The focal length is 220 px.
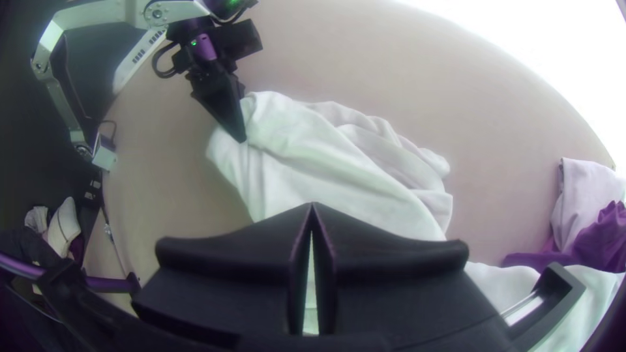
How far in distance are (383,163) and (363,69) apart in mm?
166

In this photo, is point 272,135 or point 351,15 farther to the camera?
point 351,15

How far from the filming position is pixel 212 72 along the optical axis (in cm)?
22.5

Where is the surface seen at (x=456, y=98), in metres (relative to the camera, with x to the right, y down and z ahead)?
(0.184, -0.065, 0.242)

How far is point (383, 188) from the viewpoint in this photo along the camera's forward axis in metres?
0.165

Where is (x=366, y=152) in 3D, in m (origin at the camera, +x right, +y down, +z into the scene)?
(0.046, 0.003, 0.193)

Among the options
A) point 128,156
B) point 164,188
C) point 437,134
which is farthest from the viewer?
point 128,156

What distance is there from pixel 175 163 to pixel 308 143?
25.8cm

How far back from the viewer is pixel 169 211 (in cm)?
29.0

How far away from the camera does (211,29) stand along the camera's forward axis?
0.773 ft

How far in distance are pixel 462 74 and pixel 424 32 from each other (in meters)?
0.100

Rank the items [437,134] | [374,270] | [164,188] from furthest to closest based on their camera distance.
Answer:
[164,188], [437,134], [374,270]

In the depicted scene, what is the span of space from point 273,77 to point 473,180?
1.014 ft

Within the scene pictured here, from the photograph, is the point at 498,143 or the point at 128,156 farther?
the point at 128,156

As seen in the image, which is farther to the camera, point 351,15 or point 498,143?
point 351,15

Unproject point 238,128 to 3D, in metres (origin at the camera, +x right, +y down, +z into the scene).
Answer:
(-0.084, -0.023, 0.241)

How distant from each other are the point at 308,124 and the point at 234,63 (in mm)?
142

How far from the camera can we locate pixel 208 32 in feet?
0.763

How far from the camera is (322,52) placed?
0.327 m

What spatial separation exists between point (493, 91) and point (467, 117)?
7.1 centimetres

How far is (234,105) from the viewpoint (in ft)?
0.776

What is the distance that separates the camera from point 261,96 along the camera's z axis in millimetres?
246

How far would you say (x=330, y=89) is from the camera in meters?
0.294
